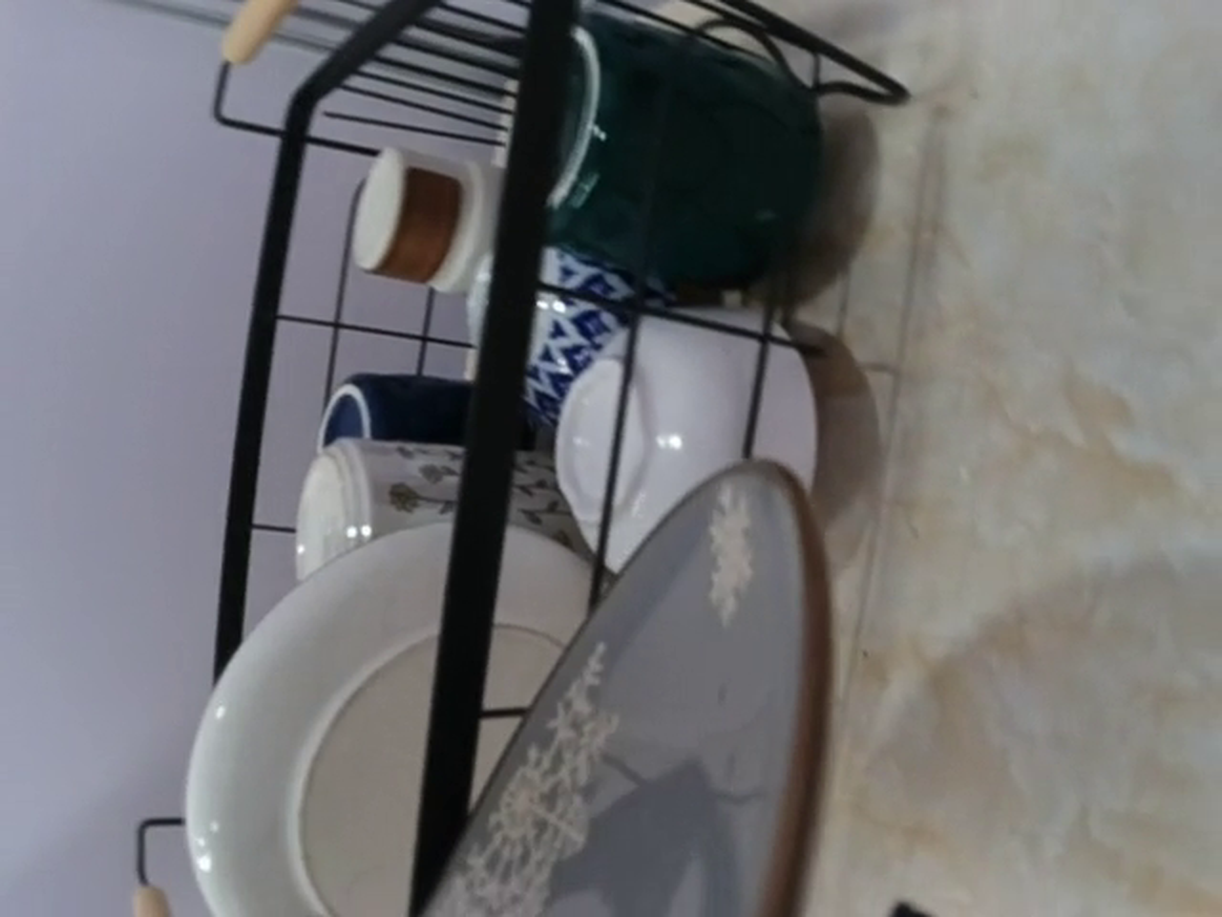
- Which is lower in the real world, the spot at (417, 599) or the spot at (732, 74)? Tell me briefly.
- The one that's lower is the spot at (732, 74).
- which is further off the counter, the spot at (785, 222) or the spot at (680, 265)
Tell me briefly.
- Of the spot at (785, 222) and the spot at (680, 265), the spot at (680, 265) is higher.
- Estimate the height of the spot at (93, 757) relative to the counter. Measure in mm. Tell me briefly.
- Measured up from the counter, the spot at (93, 757) is at 213mm.
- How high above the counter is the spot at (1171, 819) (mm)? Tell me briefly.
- Measured up from the counter, the spot at (1171, 819) is at 0mm.
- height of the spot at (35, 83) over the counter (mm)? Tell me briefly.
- The spot at (35, 83) is 291mm above the counter.
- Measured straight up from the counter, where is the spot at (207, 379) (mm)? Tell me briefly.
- Measured up from the counter, the spot at (207, 379) is at 159mm.
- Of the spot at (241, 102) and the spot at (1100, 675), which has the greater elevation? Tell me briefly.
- Of the spot at (241, 102) and the spot at (1100, 675), the spot at (241, 102) is higher.
